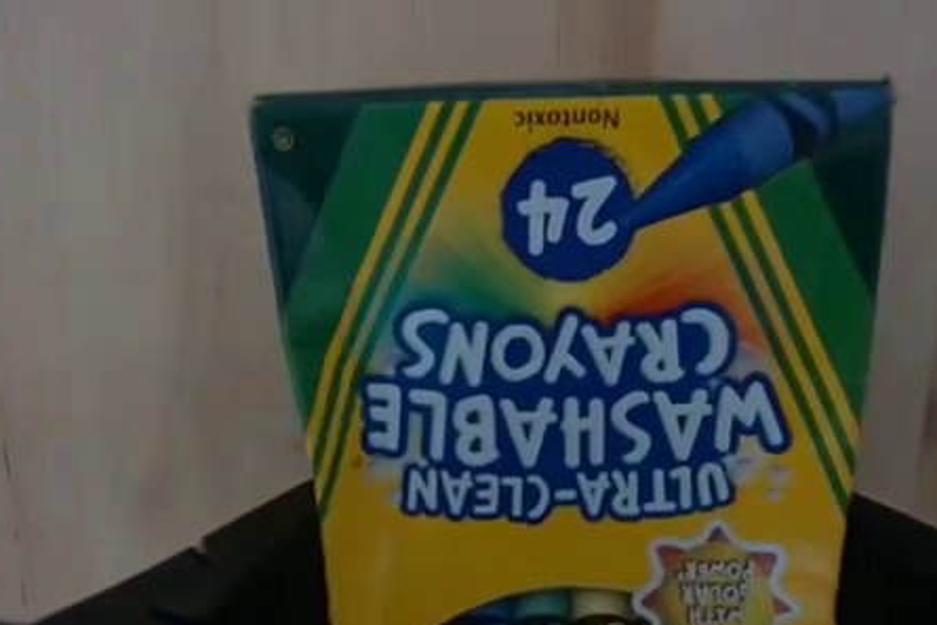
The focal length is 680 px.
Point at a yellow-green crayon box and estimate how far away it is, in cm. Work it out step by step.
Position in the image: (577, 255)
Edges: (306, 419), (858, 419)
Span in the image = 858 - 306 = 552 px
Actual span ≈ 6.7 cm
Depth = focal length × actual span / span in the image = 680 × 6.7 / 552 = 8.3 cm
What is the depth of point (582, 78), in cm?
10.0
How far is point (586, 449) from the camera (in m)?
0.09
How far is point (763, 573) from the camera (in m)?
0.09
